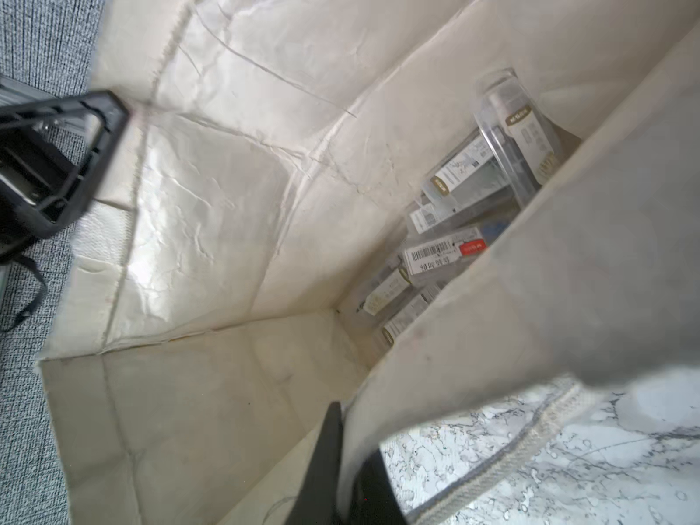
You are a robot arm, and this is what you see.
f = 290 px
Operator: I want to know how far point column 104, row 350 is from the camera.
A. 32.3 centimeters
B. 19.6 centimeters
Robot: B.
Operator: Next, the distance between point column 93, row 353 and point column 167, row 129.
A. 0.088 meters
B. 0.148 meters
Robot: B.
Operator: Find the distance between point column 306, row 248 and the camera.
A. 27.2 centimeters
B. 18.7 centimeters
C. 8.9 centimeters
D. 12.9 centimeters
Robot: A.
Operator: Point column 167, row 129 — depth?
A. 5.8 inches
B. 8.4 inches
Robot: A.
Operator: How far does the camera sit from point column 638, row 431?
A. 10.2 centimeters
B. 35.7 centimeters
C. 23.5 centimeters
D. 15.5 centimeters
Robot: C.
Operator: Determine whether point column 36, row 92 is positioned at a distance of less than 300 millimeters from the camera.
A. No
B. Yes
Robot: A.
